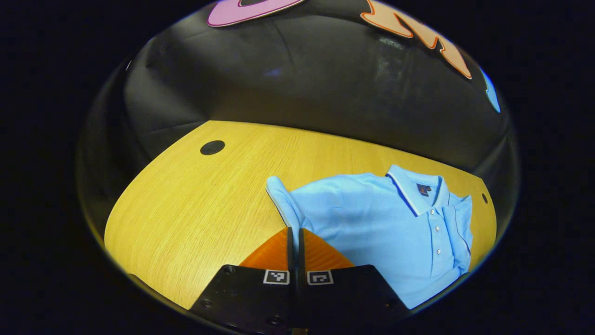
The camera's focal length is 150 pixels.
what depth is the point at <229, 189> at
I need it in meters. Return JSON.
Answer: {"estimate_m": 0.188}
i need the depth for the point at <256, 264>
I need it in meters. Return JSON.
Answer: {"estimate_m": 0.076}
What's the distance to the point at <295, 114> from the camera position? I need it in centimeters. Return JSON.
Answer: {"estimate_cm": 30.7}
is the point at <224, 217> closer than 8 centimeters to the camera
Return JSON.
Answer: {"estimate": false}
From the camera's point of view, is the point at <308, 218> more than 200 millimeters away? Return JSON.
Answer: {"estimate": false}
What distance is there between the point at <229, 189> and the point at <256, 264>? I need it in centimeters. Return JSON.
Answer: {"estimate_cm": 13.6}
